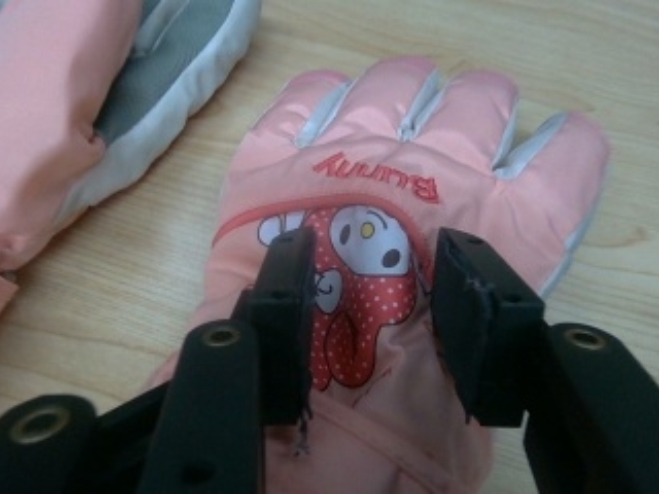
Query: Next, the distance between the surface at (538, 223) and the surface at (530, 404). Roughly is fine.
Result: Estimated: 7 cm.
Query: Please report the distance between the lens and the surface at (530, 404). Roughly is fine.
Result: I'd estimate 7 cm.
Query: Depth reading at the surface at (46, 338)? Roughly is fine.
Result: Roughly 13 cm.
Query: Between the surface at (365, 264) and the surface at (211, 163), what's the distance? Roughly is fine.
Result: About 9 cm.
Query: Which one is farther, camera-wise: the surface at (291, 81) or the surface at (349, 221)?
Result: It would be the surface at (291, 81).
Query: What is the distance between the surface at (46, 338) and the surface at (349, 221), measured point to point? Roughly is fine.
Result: About 10 cm apart.
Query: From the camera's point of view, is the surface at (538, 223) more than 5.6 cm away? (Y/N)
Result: Y
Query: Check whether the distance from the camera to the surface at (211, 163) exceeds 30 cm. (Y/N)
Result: N
